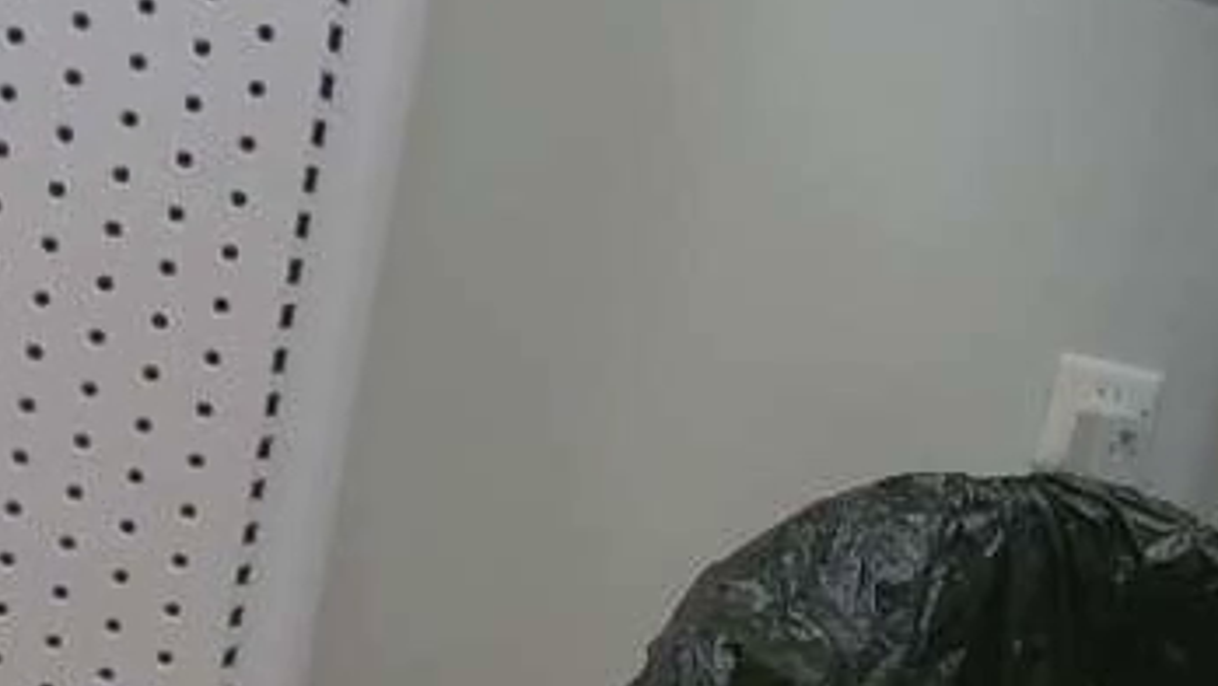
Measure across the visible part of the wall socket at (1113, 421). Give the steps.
True span ≈ 7.4 cm
Edges: (1049, 408), (1152, 429)
Apparent span = sqrt((1152 - 1049)^2 + (429 - 408)^2) = 105 px
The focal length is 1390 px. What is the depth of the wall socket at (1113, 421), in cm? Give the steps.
Distance = focal length * true span / apparent span = 1390 * 7.4 / 105 = 98.0 cm
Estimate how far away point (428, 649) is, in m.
0.961
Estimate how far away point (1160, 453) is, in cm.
101.8
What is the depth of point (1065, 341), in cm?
98.5
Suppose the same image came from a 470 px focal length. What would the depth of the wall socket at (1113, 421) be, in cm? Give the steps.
Distance = focal length * true span / apparent span = 470 * 7.4 / 105 = 33.1 cm
